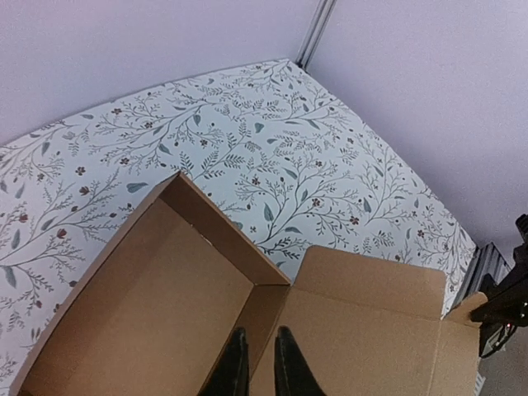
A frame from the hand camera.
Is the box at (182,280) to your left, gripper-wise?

yep

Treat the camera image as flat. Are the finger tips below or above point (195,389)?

above

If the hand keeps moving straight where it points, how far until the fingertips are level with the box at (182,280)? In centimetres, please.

14.5 cm

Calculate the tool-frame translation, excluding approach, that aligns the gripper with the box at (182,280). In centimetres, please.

left 8.1 cm; down 10.6 cm

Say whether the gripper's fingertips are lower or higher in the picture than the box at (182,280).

lower

